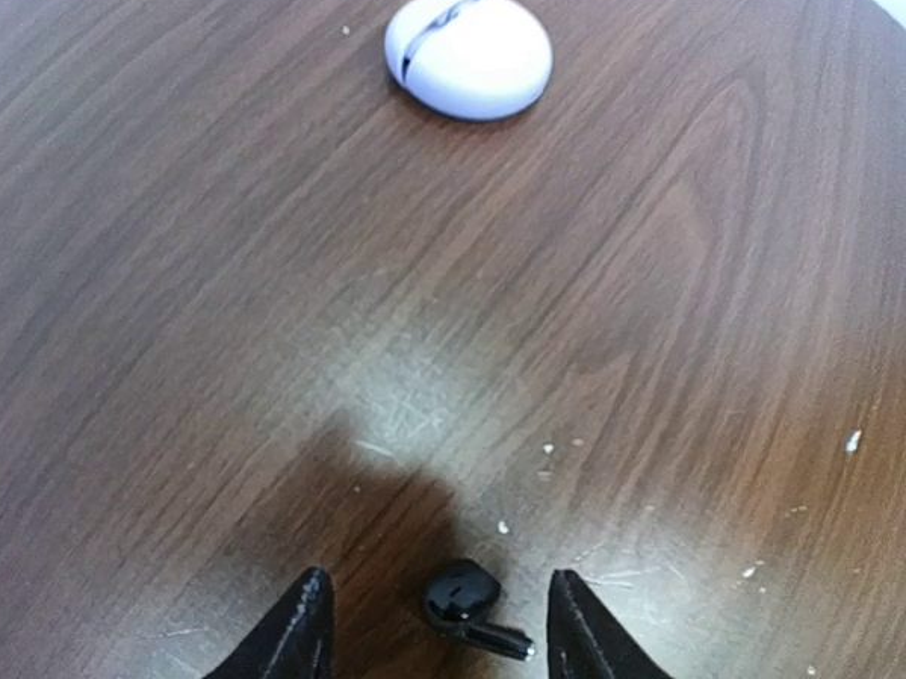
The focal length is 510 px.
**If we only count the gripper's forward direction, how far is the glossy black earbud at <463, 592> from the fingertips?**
0.007 m

